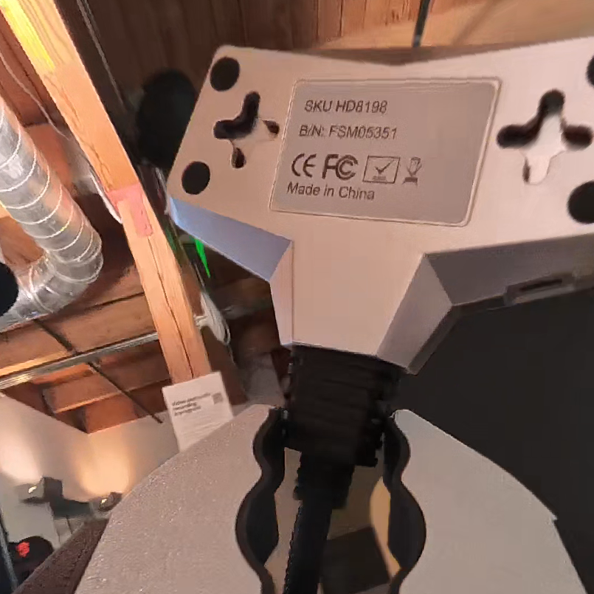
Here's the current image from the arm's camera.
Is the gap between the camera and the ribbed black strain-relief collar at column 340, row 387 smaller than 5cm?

No

